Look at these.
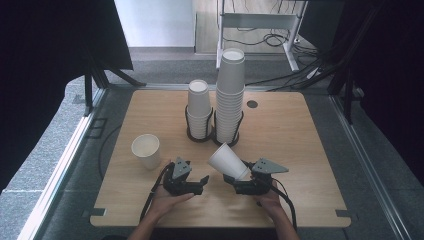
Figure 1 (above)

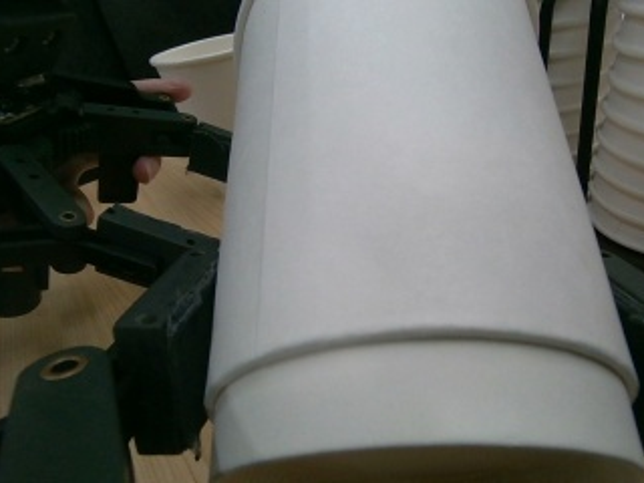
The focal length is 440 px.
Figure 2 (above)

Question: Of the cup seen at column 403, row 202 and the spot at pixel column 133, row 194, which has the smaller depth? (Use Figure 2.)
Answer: cup seen at column 403, row 202

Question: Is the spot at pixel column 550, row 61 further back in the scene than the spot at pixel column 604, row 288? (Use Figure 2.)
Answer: Yes

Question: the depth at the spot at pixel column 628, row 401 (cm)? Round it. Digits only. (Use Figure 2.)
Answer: 6

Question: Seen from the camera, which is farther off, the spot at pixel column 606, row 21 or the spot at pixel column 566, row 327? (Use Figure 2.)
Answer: spot at pixel column 606, row 21

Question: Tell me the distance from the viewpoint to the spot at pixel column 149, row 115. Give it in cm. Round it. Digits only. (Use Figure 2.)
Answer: 20

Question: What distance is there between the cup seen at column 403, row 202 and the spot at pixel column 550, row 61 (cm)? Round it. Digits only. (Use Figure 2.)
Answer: 21

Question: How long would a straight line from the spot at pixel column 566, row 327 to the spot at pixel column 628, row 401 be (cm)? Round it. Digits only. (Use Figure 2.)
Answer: 2

